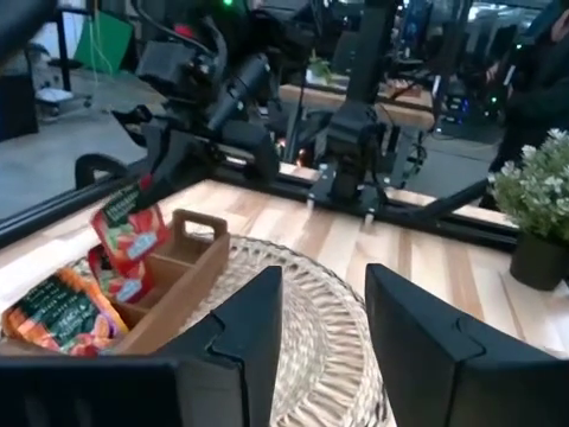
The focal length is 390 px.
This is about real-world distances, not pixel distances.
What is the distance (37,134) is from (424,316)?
374.0 cm

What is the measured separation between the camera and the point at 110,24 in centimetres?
432.6

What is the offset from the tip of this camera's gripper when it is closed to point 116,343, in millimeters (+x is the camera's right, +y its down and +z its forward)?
(-151, 88, 209)

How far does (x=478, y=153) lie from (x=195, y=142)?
4040 millimetres

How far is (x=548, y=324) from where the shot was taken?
0.467m

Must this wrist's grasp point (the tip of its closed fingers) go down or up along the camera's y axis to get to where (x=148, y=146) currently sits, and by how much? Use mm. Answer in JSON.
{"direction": "up", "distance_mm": 85}

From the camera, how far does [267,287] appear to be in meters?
0.088

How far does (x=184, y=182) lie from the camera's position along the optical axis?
14.67 inches

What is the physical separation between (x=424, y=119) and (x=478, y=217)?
3.781ft

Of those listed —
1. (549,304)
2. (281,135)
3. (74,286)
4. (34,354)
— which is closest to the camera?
(34,354)

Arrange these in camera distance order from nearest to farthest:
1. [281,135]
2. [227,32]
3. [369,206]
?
[227,32] → [369,206] → [281,135]

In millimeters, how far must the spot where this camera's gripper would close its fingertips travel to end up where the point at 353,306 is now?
356

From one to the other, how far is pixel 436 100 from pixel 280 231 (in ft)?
5.365

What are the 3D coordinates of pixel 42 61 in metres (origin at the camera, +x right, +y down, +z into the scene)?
(-2.433, -1.530, 3.872)

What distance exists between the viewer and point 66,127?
3.376 m

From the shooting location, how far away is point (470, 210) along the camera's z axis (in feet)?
2.324

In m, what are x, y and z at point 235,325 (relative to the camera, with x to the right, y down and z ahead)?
(-0.009, 0.020, 0.070)

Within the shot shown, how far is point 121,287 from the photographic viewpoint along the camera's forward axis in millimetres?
374

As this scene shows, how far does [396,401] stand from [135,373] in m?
0.067

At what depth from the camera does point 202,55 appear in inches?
13.08

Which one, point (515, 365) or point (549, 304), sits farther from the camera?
point (549, 304)

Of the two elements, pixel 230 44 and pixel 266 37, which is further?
pixel 266 37

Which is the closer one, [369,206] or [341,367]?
[341,367]

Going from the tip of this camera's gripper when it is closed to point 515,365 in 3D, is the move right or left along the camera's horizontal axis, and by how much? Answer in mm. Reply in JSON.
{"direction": "right", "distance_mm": 17}

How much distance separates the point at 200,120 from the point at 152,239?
0.123m

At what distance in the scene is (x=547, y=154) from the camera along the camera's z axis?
48.2 cm

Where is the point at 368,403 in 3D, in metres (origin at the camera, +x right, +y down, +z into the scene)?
(0.073, 0.166, 0.330)
